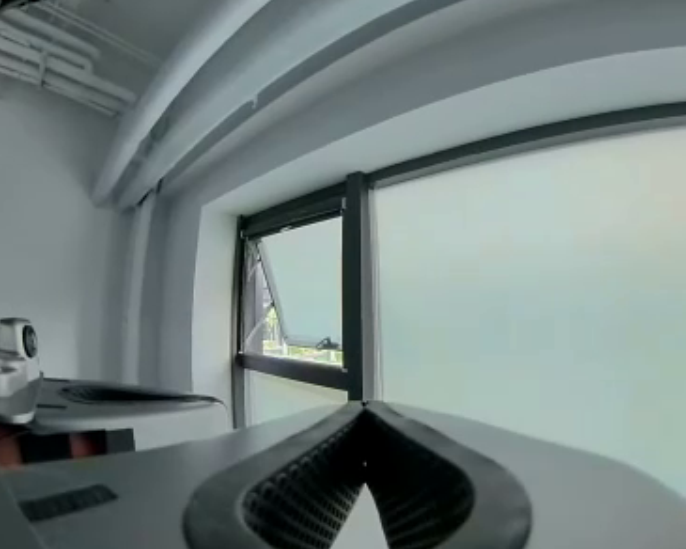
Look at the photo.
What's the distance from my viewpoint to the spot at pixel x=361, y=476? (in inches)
About 4.1 in.
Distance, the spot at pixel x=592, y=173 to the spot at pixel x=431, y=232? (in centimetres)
The distance is about 60.1 cm.
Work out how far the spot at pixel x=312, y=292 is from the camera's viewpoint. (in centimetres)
About 151.0 cm.
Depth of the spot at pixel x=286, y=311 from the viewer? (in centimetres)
Approximately 170.0 cm.
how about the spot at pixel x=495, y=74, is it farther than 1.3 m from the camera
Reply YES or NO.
NO
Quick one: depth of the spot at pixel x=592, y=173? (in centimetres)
I'd estimate 69.0 cm.
